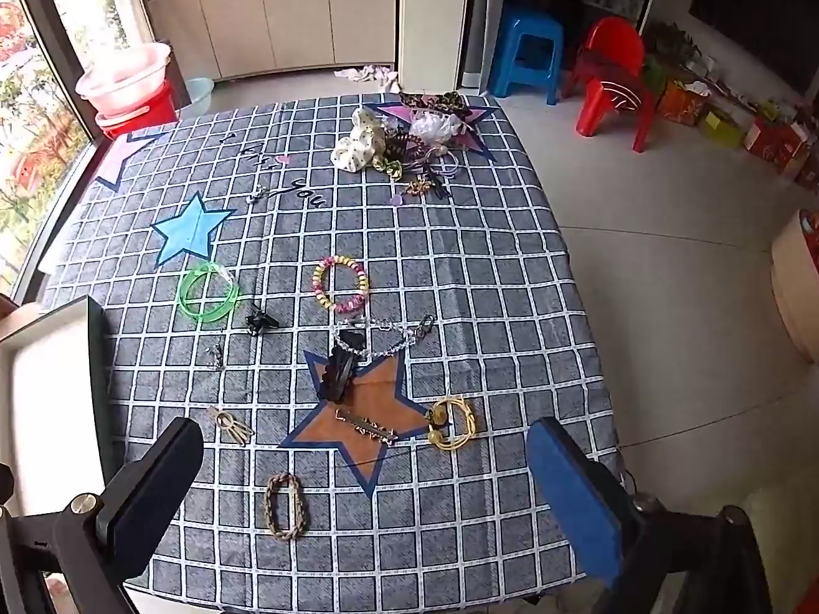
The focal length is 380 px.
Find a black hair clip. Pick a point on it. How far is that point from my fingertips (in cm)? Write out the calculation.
Where the fingertips would meet: pixel (366, 417), depth ≈ 12.9 cm
Black hair clip: pixel (340, 369), depth ≈ 38.8 cm
Ahead = object depth − fingertip depth = 38.8 − 12.9 = 25.9 cm
Right of the fingertips ≈ -2.4 cm
Down from the fingertips ≈ 2.2 cm
Straight-line distance = √(ahead² + right² + down²) = √(25.9² + (-2.4)² + 2.2²) = 26.1 cm
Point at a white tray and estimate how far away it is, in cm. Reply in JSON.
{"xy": [49, 377], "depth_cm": 38.3}
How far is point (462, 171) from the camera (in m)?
0.53
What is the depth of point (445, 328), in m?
0.41
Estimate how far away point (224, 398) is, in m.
0.38
